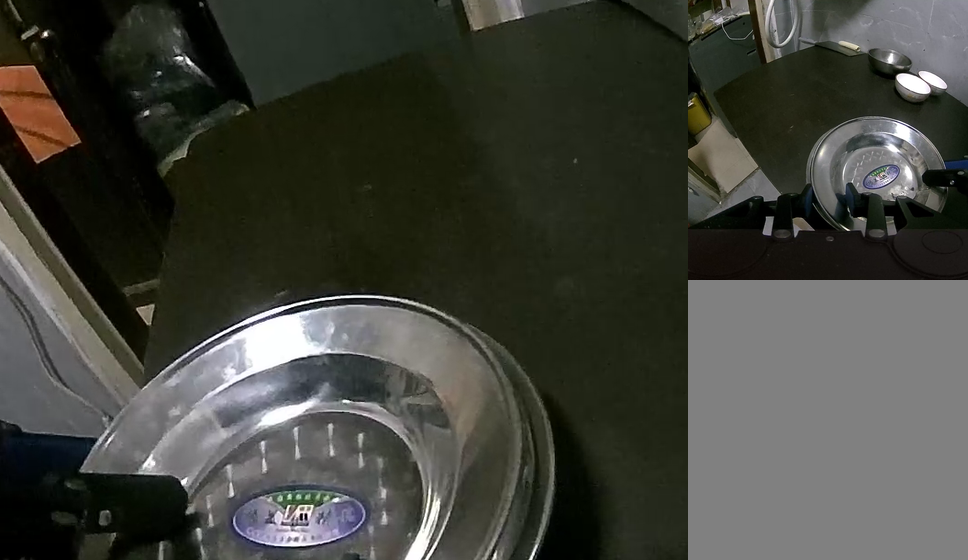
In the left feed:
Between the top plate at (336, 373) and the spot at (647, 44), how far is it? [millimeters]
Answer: 395 millimeters
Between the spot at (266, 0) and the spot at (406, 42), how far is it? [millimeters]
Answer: 263 millimeters
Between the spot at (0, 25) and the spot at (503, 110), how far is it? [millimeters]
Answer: 1442 millimeters
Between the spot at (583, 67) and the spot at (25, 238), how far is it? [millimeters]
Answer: 790 millimeters
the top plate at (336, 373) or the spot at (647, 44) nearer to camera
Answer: the top plate at (336, 373)
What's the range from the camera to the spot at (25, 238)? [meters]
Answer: 0.924 meters
